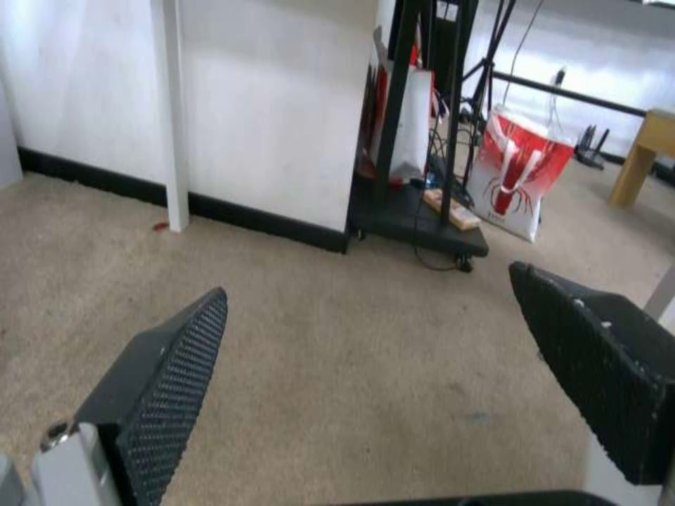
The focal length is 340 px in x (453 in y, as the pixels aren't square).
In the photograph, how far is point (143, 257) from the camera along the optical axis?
0.780 metres

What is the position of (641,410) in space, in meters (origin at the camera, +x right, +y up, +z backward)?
(0.063, -0.023, -0.071)

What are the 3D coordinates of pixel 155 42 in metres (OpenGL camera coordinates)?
(-0.378, 0.337, -0.700)

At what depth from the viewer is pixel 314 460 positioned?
0.515m

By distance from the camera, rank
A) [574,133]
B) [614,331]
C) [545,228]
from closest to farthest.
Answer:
[614,331]
[545,228]
[574,133]

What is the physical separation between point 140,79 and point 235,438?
70.2 centimetres

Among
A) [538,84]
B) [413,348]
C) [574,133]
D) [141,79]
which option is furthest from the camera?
[574,133]

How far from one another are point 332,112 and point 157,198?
0.519 metres

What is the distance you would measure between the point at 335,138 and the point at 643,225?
1.782m

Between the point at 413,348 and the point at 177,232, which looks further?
the point at 177,232

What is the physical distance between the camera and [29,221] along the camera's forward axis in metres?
0.792

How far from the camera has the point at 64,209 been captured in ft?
2.791

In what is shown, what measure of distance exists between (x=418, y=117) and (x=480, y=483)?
756mm

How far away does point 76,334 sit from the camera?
596mm

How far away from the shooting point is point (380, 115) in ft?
3.497

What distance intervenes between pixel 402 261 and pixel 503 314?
0.924 feet

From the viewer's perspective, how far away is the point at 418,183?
121.1cm

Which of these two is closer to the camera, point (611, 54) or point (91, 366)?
point (91, 366)

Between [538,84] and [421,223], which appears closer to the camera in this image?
[421,223]

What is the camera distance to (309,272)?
2.809ft

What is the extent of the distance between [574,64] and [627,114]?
0.504m

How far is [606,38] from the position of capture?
245.2 cm

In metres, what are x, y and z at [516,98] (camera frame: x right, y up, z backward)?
(1.390, 0.938, -2.639)
